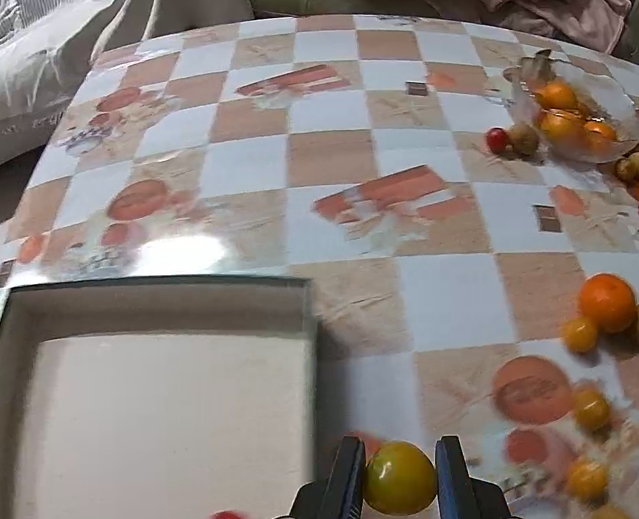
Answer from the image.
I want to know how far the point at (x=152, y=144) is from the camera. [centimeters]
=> 33.4 cm.
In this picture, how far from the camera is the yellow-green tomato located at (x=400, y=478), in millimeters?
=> 97 mm.
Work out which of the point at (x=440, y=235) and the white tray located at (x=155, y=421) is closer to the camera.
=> The white tray located at (x=155, y=421).
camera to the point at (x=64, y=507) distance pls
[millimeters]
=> 172 mm.
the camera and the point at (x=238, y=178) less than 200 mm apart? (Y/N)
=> N.
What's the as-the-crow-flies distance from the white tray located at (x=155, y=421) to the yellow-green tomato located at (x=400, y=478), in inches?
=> 6.1 in.
